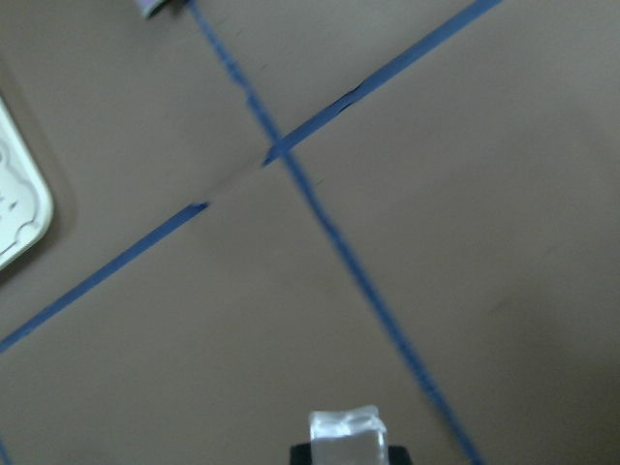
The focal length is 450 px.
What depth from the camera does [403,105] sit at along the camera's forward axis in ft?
0.97

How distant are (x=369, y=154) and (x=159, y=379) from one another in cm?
25.2

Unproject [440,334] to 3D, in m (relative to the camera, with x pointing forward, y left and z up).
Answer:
(0.299, -0.086, -0.069)

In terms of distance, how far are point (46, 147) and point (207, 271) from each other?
7.37 inches

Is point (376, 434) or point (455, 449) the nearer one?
point (376, 434)

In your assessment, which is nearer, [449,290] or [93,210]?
[449,290]

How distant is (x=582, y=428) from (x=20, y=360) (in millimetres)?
467

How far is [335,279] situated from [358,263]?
0.068ft

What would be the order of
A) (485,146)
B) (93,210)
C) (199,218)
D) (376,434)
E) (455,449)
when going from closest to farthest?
1. (376,434)
2. (485,146)
3. (455,449)
4. (199,218)
5. (93,210)

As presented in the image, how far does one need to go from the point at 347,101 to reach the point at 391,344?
0.17 metres

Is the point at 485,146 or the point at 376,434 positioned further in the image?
the point at 485,146

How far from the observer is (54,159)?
0.39m

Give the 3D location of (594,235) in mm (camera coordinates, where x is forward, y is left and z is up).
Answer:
(266, -169, -3)

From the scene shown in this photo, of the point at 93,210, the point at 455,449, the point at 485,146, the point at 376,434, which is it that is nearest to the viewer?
the point at 376,434

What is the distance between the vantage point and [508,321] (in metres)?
0.28

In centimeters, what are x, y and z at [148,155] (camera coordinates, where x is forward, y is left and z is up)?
(35.8, 13.0, 6.0)

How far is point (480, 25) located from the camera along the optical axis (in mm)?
276

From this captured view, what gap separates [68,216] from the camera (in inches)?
15.28

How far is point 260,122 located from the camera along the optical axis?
0.33 m

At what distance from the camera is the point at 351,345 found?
1.046 feet

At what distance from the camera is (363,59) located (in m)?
0.30

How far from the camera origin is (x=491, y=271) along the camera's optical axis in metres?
0.29

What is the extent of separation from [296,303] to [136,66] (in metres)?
0.23
